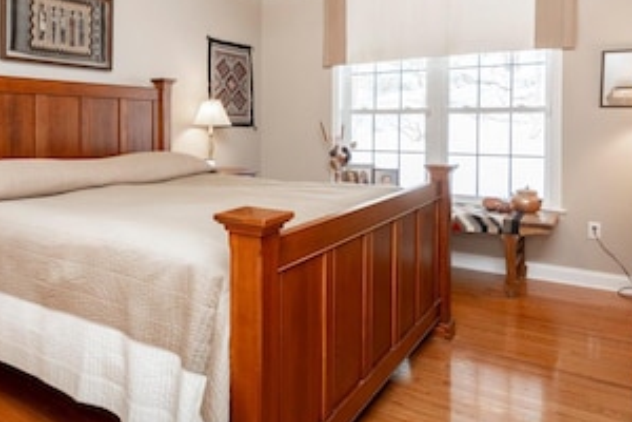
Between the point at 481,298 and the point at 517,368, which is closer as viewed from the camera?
the point at 517,368

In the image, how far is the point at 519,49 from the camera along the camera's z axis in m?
3.97

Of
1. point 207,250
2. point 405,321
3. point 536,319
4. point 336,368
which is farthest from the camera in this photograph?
point 536,319

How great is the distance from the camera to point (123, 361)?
5.16 feet

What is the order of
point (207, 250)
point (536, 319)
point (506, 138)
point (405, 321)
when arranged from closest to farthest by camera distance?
1. point (207, 250)
2. point (405, 321)
3. point (536, 319)
4. point (506, 138)

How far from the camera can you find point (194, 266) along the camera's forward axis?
4.76 ft

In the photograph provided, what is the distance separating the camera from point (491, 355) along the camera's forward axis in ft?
9.64

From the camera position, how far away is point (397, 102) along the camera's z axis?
4546 millimetres

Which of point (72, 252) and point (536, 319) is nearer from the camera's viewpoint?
point (72, 252)

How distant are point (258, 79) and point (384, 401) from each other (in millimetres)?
3330

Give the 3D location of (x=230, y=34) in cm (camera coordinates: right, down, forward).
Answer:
(-77, -156, 449)

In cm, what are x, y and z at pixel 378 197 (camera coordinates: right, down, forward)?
(24, -8, 238)

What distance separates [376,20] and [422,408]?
10.1 ft

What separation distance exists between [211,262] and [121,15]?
268 centimetres

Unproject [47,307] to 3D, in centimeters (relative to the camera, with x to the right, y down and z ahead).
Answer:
(-92, 32, 175)

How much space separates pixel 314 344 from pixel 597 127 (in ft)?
10.1

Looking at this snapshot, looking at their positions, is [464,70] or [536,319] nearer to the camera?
[536,319]

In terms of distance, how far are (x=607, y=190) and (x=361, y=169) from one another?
1644mm

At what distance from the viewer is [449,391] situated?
256 centimetres

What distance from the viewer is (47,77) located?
9.81 feet

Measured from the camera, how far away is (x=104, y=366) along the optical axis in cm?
161

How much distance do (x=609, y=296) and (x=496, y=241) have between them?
76 centimetres

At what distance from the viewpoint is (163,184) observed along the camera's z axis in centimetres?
299
